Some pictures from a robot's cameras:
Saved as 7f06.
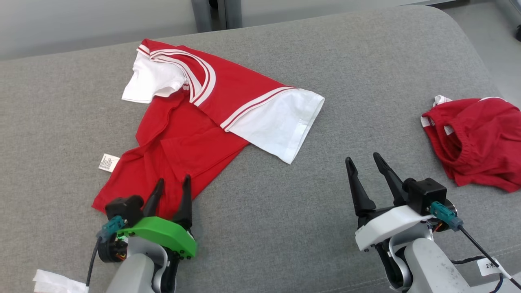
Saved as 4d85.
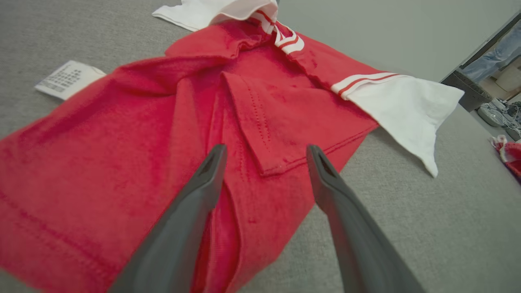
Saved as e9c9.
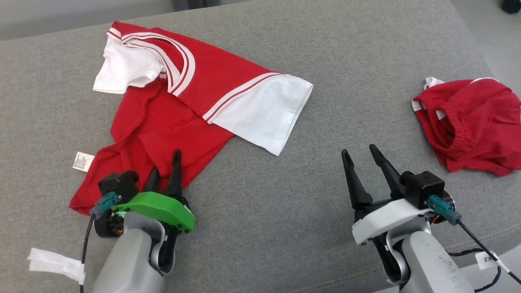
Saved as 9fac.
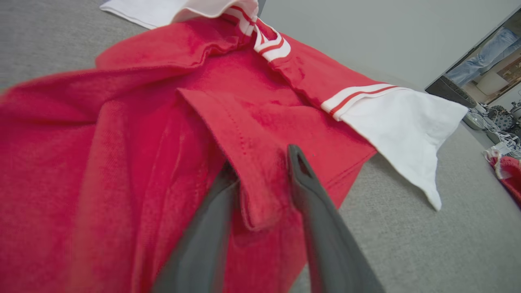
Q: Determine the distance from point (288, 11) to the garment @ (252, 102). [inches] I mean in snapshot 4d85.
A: 22.1
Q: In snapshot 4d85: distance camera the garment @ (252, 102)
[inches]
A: 5.5
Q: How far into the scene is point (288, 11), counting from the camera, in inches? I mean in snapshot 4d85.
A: 22.4
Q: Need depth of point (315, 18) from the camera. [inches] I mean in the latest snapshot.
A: 22.5
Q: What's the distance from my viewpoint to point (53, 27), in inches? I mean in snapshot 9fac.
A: 4.8
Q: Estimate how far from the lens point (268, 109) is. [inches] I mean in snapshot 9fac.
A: 5.2
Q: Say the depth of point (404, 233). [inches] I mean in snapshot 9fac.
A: 5.4
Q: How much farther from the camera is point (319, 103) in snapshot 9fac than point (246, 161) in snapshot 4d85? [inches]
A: 1.3
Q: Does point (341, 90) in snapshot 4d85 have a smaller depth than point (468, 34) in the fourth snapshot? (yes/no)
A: Yes.
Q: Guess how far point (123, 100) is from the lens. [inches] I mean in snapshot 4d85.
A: 4.5
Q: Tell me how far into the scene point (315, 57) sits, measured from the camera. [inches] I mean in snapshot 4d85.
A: 8.4
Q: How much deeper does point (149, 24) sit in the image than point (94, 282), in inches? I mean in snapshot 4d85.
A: 4.4
